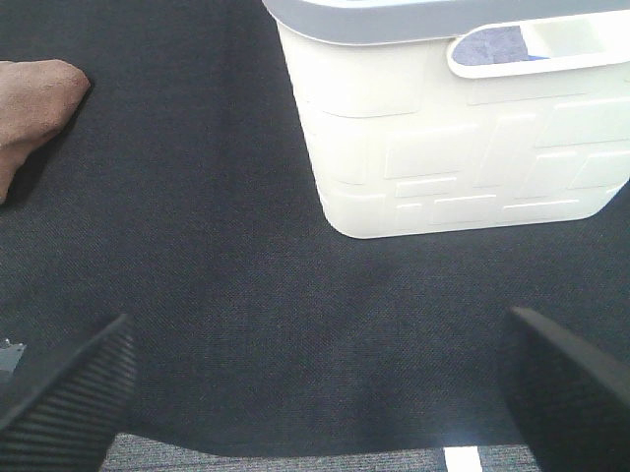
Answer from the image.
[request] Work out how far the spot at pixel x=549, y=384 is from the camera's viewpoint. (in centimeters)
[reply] Around 9 centimeters.
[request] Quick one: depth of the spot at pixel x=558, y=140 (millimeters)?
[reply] Around 277 millimeters.
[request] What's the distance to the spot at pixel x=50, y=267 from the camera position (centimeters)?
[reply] Around 39 centimeters.
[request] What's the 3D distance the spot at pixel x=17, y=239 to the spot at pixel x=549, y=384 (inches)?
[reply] Around 17 inches.
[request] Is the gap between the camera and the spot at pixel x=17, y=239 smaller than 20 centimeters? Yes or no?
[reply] No.
